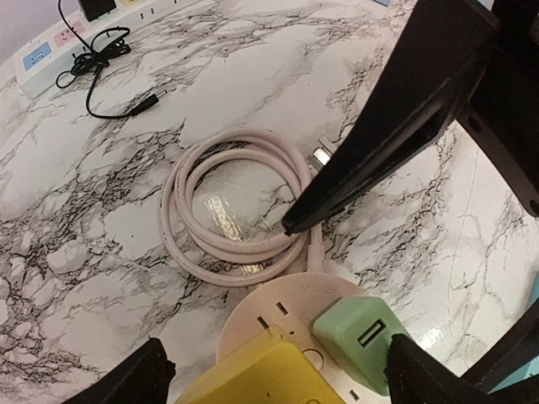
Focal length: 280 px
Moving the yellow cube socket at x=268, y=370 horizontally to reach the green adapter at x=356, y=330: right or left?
right

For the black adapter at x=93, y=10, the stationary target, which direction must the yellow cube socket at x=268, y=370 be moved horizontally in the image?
left

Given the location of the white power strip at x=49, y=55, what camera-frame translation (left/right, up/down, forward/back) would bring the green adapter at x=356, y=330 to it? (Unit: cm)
26.1cm to the left, 20.2cm up, 10.0cm forward

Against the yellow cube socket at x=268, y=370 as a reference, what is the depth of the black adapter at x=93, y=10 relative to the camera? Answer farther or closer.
farther

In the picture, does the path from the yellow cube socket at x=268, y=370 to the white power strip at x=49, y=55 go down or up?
up

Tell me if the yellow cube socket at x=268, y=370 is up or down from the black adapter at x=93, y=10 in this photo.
down

